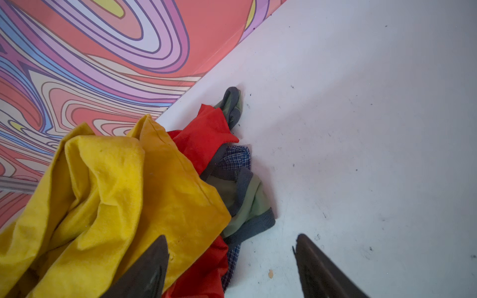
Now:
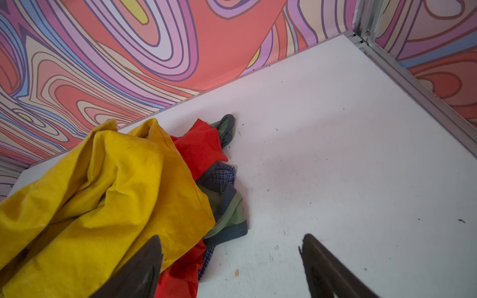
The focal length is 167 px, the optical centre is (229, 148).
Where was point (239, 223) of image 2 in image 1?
[262, 214]
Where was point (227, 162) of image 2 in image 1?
[239, 142]
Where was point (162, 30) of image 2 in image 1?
[141, 17]
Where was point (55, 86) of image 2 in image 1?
[70, 112]
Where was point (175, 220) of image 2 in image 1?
[174, 225]
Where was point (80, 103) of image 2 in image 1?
[95, 122]
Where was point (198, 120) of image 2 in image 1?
[202, 105]
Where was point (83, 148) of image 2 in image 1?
[55, 163]
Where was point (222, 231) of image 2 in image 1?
[244, 226]
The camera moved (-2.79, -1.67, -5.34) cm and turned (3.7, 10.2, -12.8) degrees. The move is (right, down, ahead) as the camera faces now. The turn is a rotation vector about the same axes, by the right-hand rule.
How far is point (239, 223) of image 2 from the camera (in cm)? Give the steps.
In image 1: (262, 214)
Lens distortion: small
Without the rotation = (262, 214) rotated by (-3.7, -10.2, 12.8) degrees = (216, 228)
Disparity in x = 216 - 239 = -23 px
Pixels from centre = 216 - 229 = -13 px
Depth = (focal length * move right - pixels from centre * move ahead) / disparity = (167 * (-2.79) - (-13) * (-5.34)) / (-23) = (-465.93 - 69.42) / (-23) = -535.35 / (-23) = 23.3 cm
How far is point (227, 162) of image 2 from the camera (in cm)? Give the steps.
In image 1: (239, 142)
Lens distortion: small
Without the rotation = (239, 142) rotated by (-3.7, -10.2, 12.8) degrees = (209, 152)
Disparity in x = 209 - 227 = -18 px
Pixels from centre = 209 - 229 = -20 px
Depth = (focal length * move right - pixels from centre * move ahead) / disparity = (167 * (-2.79) - (-20) * (-5.34)) / (-18) = (-465.93 - 106.8) / (-18) = -572.73 / (-18) = 31.8 cm
